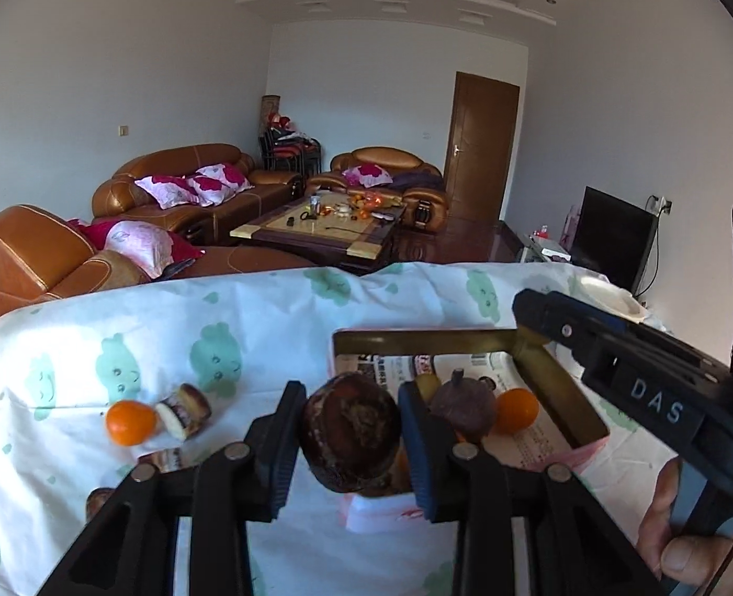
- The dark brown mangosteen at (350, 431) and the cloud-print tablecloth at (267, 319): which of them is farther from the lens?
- the cloud-print tablecloth
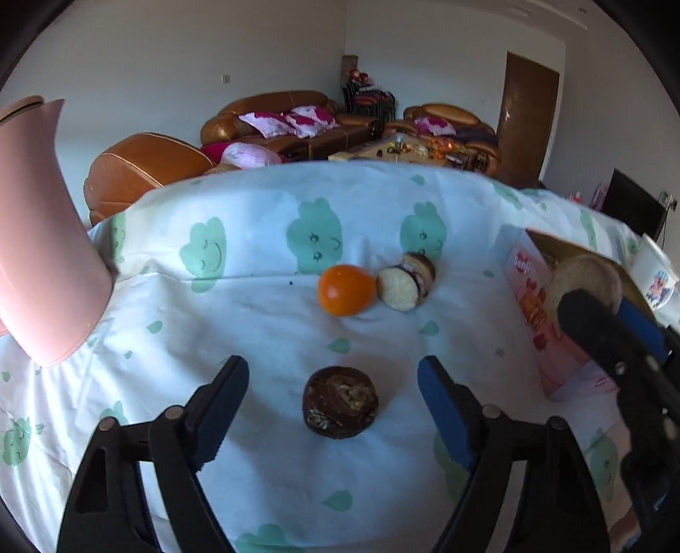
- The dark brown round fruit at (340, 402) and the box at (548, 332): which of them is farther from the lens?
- the box
